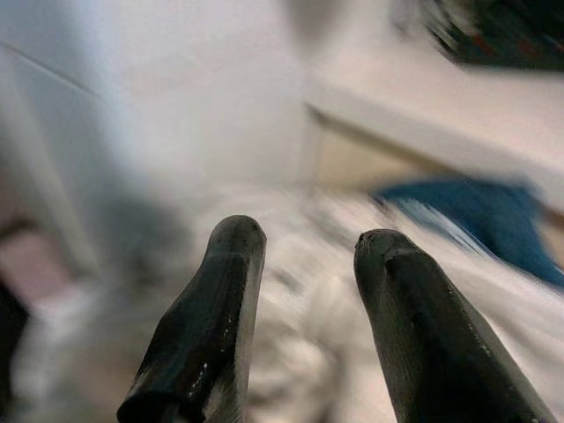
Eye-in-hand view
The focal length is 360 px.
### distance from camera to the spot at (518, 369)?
5.8 centimetres.

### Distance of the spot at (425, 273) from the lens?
7.3 centimetres.

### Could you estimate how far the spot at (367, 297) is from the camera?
8.8 centimetres.

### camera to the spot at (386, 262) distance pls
7.9 centimetres.

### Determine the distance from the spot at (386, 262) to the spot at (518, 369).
3.0 centimetres.

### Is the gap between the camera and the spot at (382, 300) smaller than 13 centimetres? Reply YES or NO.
YES.

